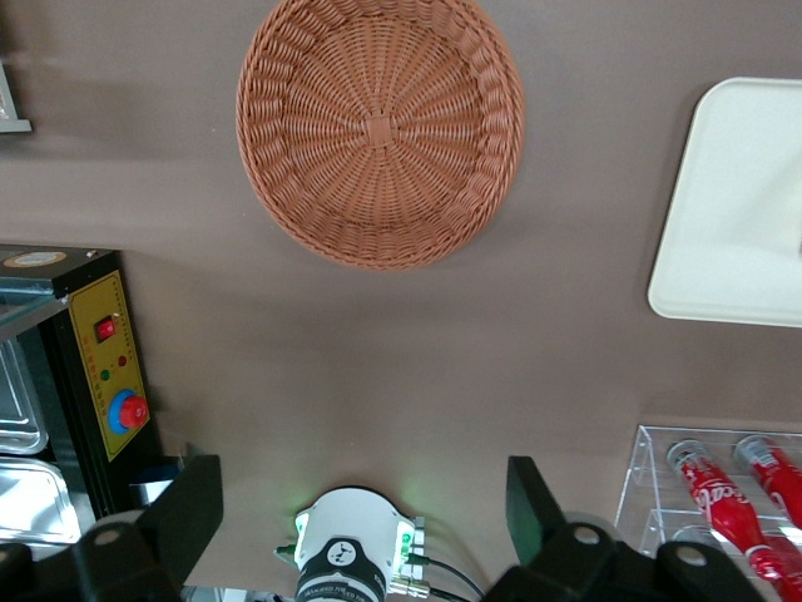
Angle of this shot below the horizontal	67°
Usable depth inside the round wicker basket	1.7 inches
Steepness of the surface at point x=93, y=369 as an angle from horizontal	89°
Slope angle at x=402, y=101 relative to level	1°
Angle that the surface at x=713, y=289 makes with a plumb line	89°
